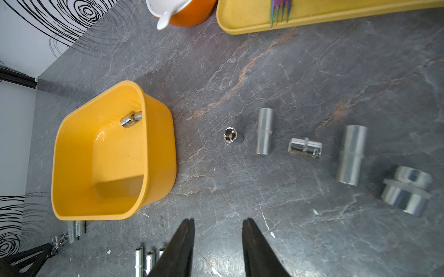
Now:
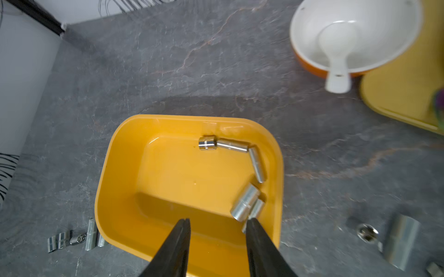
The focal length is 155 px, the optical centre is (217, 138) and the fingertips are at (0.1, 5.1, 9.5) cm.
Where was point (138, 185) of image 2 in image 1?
[94, 177]
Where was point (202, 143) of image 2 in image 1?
[123, 121]
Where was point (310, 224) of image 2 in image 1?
[207, 152]
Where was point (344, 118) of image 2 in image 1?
[217, 52]
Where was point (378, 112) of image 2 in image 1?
[234, 34]
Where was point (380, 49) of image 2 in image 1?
out of view
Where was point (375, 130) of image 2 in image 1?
[239, 50]
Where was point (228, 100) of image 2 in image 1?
[141, 80]
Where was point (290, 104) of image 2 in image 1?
[180, 61]
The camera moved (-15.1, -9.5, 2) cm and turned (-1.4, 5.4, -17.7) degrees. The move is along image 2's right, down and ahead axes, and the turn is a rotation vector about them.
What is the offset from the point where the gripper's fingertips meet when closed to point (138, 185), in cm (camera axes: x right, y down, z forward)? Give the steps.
Match in image 1: (94, 177)
Lens distortion: small
Corrected for the turn = (94, 177) rotated by (1.4, -5.4, 17.7) degrees = (63, 131)
Disparity in x = 63 - 138 = -75 px
Pixels from centre = 63 - 217 = -154 px
Depth = (focal length * move right - pixels from centre * move ahead) / disparity = (155 * (-15.1) - (-154) * 2) / (-75) = (-2340.5 - (-308)) / (-75) = -2032.5 / (-75) = 27.1 cm
Right of the camera ~ -13.7 cm
Down from the camera ~ 7.7 cm
Offset = (right, down, depth) - fingertips = (-13.7, 7.7, 27.1) - (0.1, 5.1, 9.5) = (-13.8, 2.6, 17.6) cm
Between the fingers? no
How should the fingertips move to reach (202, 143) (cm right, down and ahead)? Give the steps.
Match in image 1: (123, 121)
Lens distortion: small
Corrected for the turn = (123, 121) rotated by (1.4, -5.4, 17.7) degrees = (113, 84)
Disparity in x = 113 - 202 = -89 px
Pixels from centre = 113 - 217 = -104 px
Depth = (focal length * move right - pixels from centre * move ahead) / disparity = (155 * (-15.1) - (-104) * 2) / (-89) = (-2340.5 - (-208)) / (-89) = -2132.5 / (-89) = 24.0 cm
Right of the camera = (x - centre x) * depth / focal length = (202 - 217) * 24.0 / 155 = -2.3 cm
Down from the camera = (y - centre y) * depth / focal length = (143 - 138) * 24.0 / 155 = 0.8 cm
Offset = (right, down, depth) - fingertips = (-2.3, 0.8, 24.0) - (0.1, 5.1, 9.5) = (-2.4, -4.3, 14.5) cm
Between the fingers? no
